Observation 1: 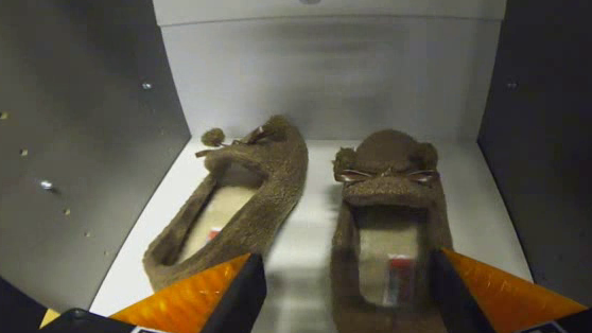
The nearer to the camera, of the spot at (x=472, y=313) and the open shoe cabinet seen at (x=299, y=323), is the spot at (x=472, y=313).
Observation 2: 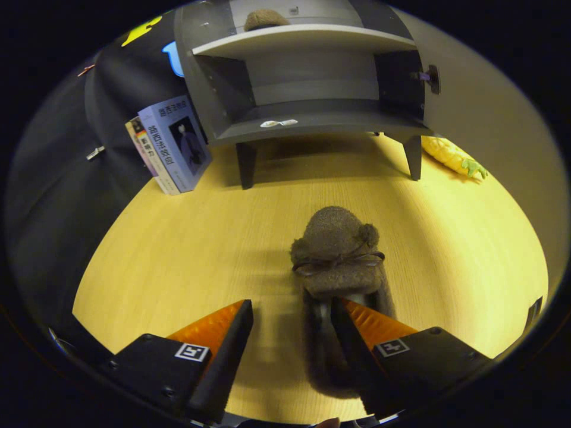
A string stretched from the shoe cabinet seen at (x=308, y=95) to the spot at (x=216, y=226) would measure 16.9 in.
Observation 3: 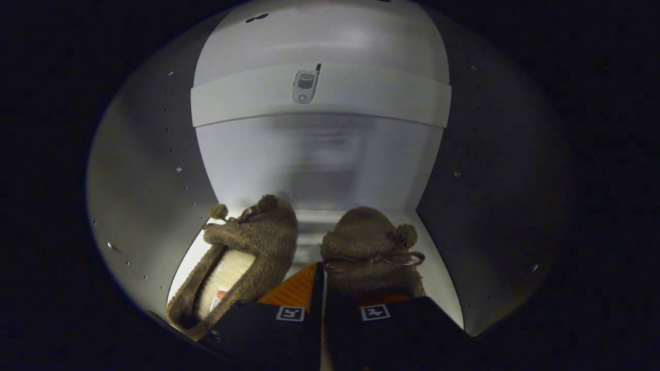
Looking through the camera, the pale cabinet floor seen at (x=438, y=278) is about 5.9 in away.
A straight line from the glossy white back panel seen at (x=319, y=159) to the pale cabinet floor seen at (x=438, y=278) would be 9.1 in long.
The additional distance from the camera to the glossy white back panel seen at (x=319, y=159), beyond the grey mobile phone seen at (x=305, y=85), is 2.4 in.
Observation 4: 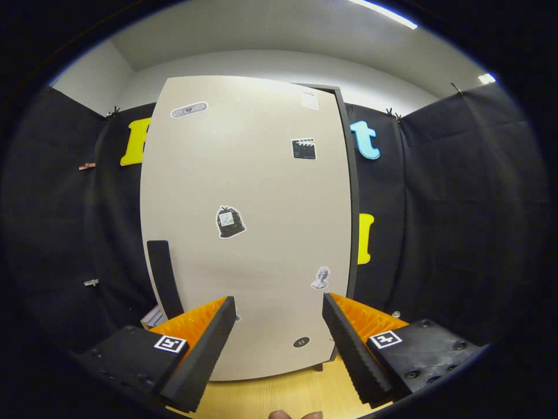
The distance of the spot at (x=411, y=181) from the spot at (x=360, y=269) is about 27.0 in.
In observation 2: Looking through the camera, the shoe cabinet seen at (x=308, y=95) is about 16.4 in away.
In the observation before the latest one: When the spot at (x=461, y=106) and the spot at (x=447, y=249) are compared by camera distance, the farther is the spot at (x=447, y=249).
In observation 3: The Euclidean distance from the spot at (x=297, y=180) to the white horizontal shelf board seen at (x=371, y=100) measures 6.0 in.
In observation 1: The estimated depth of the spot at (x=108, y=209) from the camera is 11.2 in.
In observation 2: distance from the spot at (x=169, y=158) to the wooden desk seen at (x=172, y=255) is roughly 9.3 in
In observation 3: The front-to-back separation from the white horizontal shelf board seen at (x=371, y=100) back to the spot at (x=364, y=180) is 2.7 in.
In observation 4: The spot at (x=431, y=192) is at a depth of 32.4 in.
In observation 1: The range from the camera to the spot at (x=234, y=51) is 13.4 in.
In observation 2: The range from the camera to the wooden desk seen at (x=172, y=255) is 10.9 in.
